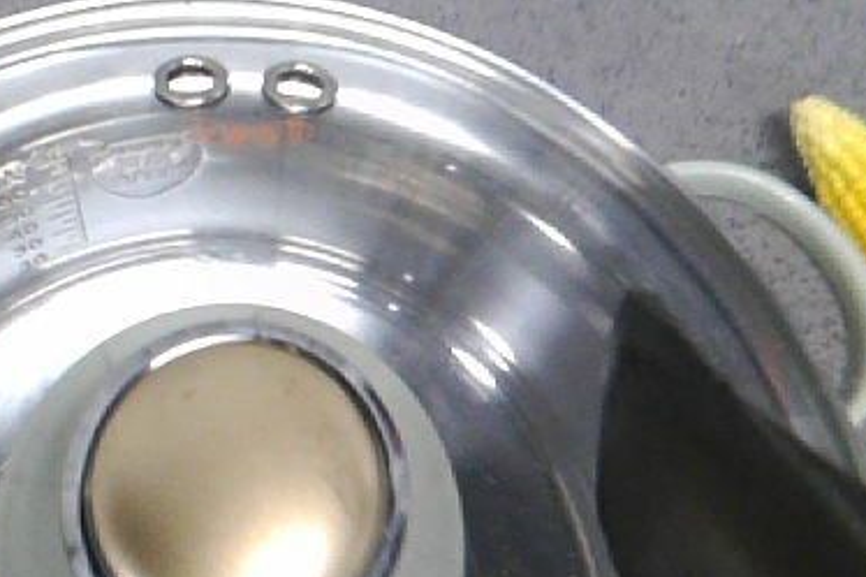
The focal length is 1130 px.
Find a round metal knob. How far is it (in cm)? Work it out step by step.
Location: (239, 483)
Endpoints: (98, 563), (371, 426)
Apparent size = sqrt((371 - 98)^2 + (563 - 426)^2) = 305 px
Real size ≈ 3.9 cm
Depth = focal length * real size / apparent size = 1130 * 3.9 / 305 = 14.4 cm
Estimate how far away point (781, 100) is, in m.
0.431
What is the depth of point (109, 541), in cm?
14.2
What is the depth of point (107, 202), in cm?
26.6
